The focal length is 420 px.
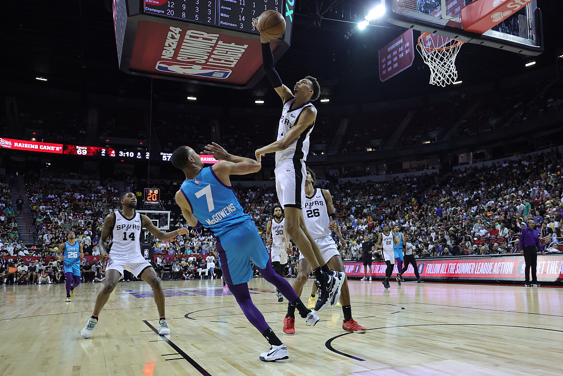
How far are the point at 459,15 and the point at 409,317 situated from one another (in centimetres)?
581

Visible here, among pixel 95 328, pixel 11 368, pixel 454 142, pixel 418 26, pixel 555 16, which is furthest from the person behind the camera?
pixel 454 142

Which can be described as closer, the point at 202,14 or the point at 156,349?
the point at 156,349

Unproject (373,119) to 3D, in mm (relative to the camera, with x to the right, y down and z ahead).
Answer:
(7832, -5798, 35312)

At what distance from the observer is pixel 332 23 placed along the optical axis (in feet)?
71.5

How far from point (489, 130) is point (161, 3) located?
80.7 ft

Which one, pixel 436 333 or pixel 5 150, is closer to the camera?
pixel 436 333

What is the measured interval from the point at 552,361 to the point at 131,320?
5.87 metres

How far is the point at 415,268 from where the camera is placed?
15.1 metres

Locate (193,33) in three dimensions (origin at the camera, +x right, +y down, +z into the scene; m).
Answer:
(-2.10, -3.69, 9.93)

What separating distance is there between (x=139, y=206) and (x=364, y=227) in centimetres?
1515

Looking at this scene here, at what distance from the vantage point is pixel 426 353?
380 cm

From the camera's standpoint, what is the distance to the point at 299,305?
13.1 ft

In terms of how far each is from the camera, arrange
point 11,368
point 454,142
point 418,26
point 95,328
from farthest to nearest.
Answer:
1. point 454,142
2. point 418,26
3. point 95,328
4. point 11,368

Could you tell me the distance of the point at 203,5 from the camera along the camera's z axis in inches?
347

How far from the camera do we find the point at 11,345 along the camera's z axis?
188 inches

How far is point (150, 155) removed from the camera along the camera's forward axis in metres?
28.1

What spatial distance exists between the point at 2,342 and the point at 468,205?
74.1ft

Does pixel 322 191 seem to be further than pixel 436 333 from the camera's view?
Yes

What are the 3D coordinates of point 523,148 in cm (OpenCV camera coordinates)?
(1599, -258, 2742)

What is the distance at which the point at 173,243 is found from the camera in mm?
25125

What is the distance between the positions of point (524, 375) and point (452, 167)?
29.5 meters

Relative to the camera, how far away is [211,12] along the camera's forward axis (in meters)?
8.89
